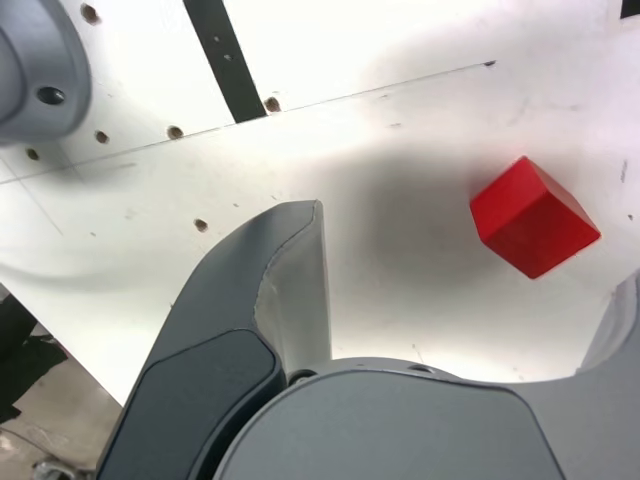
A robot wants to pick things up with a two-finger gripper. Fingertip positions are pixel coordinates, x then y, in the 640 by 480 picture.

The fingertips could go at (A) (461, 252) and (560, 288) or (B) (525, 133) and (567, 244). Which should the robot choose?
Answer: B

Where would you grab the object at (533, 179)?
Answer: [[450, 216], [603, 205]]

